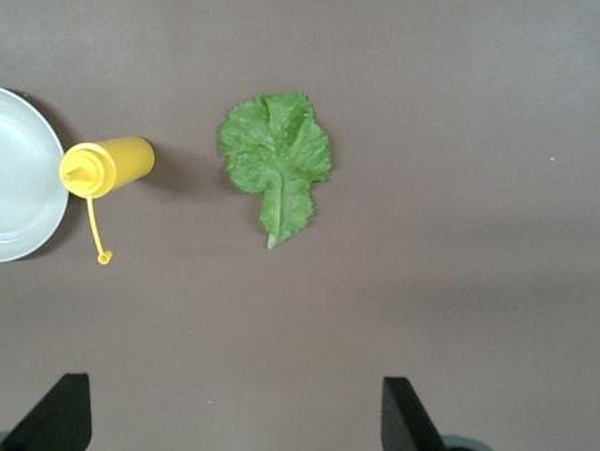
Query: What's the distance to the surface at (322, 258) from the camera position?
Result: Roughly 57.6 centimeters
Query: How far from the camera would you say the surface at (309, 102) is?
Result: Roughly 53.4 centimeters
Query: How far does the camera sit from the surface at (493, 17)?
Result: Roughly 51.8 centimeters
Query: What is the depth value of the surface at (210, 340)?
Result: Roughly 59.8 centimeters
Query: Guess how far the surface at (243, 92) is from the lens.
Result: Roughly 53.2 centimeters
